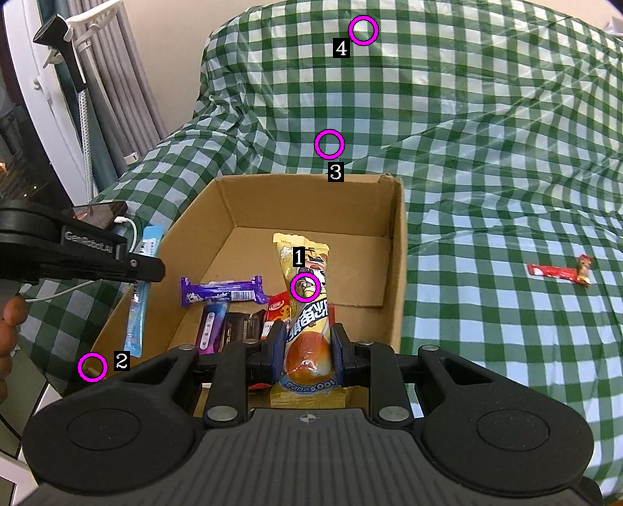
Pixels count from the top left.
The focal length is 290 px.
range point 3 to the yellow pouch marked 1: 53 centimetres
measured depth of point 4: 45 centimetres
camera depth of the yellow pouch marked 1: 14 centimetres
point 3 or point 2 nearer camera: point 2
